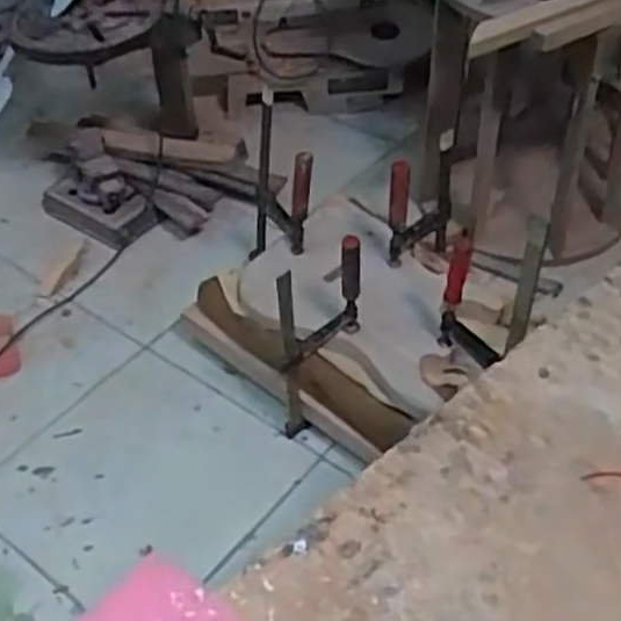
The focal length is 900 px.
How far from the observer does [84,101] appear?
2238mm

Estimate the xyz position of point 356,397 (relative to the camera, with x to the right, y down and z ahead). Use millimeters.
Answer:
(70, 132, 1378)

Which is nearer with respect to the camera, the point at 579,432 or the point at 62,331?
the point at 579,432

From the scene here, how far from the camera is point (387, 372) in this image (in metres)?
1.378

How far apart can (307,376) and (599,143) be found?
832 mm

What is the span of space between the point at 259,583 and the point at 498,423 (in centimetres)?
17.7

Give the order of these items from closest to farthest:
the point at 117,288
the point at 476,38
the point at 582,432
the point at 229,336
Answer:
the point at 582,432 < the point at 476,38 < the point at 229,336 < the point at 117,288

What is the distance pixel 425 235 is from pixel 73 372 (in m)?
0.648

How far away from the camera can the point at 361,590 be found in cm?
49.1

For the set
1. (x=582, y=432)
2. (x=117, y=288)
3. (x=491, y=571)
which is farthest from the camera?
(x=117, y=288)

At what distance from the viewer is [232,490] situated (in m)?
1.374

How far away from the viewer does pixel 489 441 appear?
0.555 meters

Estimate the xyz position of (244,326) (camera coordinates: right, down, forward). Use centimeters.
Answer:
(-10.9, 2.6, 148.2)

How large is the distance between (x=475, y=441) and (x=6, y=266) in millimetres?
1355

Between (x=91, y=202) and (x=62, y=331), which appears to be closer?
(x=62, y=331)

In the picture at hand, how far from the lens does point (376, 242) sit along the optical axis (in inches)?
61.64

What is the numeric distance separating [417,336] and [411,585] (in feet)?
2.960

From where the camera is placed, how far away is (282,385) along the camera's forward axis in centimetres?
145.4

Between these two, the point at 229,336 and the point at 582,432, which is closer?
the point at 582,432

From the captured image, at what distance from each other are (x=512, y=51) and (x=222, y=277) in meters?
0.586

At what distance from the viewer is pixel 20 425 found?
1.485 meters

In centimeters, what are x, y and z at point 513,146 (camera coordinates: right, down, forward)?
(41.5, -33.5, 183.5)

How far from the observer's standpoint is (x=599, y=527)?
51.4 centimetres
